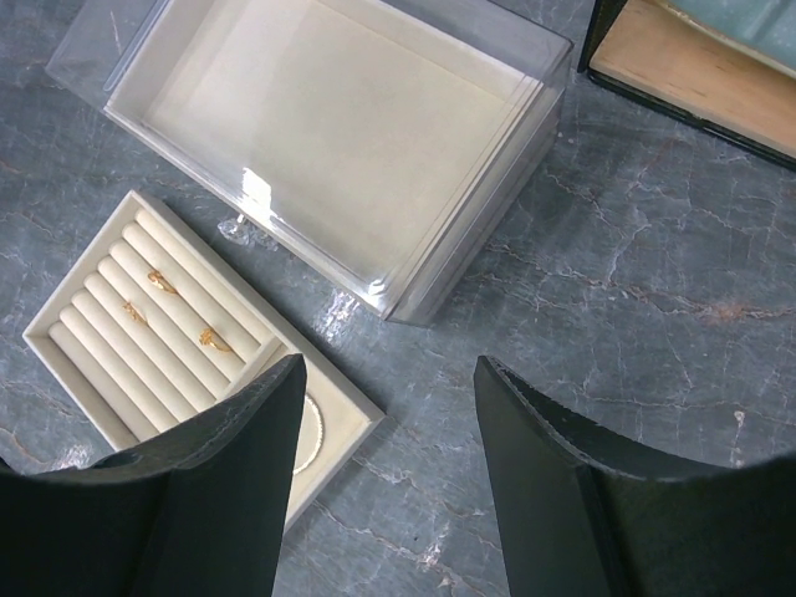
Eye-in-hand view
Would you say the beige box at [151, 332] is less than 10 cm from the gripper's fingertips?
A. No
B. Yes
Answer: A
